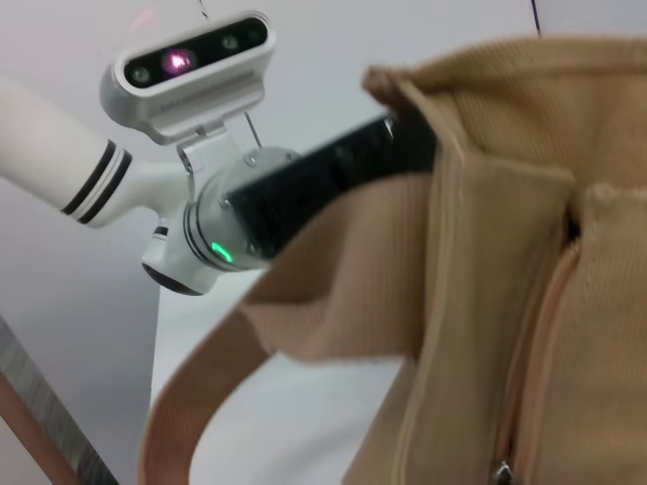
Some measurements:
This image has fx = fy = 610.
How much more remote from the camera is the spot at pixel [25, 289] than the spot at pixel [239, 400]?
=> 0.303 meters.
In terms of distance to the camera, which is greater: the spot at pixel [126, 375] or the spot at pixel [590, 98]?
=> The spot at pixel [126, 375].
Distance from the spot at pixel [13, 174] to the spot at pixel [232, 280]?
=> 0.362 meters.
